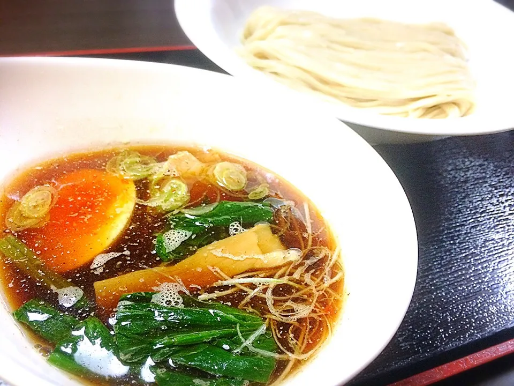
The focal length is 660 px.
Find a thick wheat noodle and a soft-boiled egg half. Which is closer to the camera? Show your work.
Thick wheat noodle: pixel (363, 61), depth ≈ 37.5 cm
Soft-boiled egg half: pixel (82, 219), depth ≈ 27.7 cm
Compare the depths: 27.7 < 37.5
Answer: soft-boiled egg half
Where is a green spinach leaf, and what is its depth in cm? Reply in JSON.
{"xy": [45, 320], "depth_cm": 23.9}
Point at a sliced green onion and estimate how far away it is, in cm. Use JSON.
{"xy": [133, 165], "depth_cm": 30.1}
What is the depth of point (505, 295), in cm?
27.5
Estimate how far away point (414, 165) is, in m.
0.327
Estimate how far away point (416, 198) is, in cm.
31.2
